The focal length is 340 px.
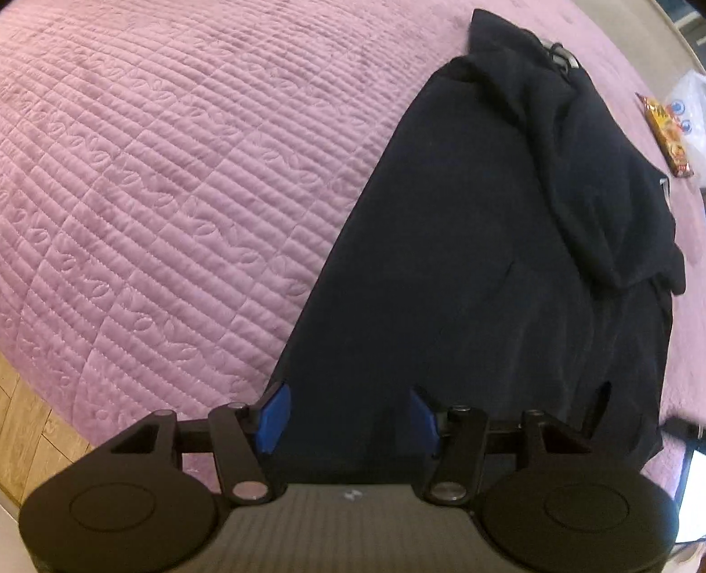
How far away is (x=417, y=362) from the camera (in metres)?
0.195

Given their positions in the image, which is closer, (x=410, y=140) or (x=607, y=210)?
(x=410, y=140)

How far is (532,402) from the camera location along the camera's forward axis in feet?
0.706

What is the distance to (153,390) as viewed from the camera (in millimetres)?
161

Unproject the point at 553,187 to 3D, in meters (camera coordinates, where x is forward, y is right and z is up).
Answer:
(0.259, 0.179, 0.092)

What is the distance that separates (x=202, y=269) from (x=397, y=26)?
0.314 meters

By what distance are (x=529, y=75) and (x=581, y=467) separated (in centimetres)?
34.6

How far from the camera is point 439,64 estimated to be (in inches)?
11.23

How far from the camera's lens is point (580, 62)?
45.3 cm

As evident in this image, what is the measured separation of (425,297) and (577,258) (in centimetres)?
17.1

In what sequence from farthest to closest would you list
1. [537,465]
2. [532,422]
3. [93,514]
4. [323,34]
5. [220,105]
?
[323,34], [220,105], [532,422], [537,465], [93,514]

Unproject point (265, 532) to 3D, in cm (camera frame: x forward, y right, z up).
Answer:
(4.5, -1.5, -4.1)

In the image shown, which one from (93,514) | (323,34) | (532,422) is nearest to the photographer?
(93,514)

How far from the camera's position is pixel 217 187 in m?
0.193

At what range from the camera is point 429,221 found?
0.216 metres

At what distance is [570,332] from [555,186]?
13.1cm

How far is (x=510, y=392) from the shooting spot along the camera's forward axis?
8.30 inches

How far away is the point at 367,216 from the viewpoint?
0.204m

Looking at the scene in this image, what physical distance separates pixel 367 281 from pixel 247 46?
0.219 metres

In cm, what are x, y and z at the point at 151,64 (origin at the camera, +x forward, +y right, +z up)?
(19.1, -15.8, 18.1)

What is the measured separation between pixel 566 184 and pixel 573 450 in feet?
0.899

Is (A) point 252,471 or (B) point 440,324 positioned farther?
(B) point 440,324

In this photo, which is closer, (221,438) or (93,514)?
(93,514)
